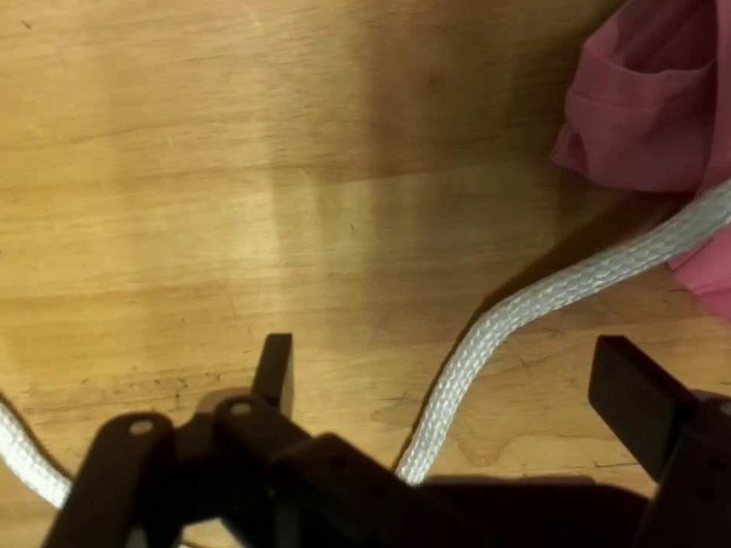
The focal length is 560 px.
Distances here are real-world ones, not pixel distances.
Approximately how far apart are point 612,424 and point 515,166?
0.107 m

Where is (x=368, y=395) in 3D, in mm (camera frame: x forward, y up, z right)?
(262, -57, 1)

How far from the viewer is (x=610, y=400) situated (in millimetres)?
154

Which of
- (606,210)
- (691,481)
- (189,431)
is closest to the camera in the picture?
(691,481)

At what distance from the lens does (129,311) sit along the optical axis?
0.817 feet

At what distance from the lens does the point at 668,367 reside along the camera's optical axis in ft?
0.827

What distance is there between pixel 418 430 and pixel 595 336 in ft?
0.295

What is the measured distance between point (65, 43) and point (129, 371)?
0.144 m

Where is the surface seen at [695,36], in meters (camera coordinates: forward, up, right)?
(0.190, 0.078, 0.108)

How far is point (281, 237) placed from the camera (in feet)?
0.767

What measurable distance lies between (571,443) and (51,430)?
0.257 m

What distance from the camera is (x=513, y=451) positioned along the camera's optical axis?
0.272 meters

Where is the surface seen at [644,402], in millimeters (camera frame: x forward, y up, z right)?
(137, -31, 67)

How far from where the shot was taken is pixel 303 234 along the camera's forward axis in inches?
9.17

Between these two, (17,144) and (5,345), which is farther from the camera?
(5,345)

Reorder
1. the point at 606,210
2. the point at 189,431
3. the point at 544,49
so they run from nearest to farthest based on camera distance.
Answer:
1. the point at 189,431
2. the point at 544,49
3. the point at 606,210

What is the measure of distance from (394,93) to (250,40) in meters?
0.057

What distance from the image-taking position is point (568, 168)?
21.3 centimetres

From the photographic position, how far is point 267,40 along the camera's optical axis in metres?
0.205

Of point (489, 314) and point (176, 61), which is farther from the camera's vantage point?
point (489, 314)

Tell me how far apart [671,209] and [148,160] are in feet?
0.685

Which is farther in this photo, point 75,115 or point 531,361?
point 531,361

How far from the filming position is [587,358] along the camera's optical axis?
9.90 inches
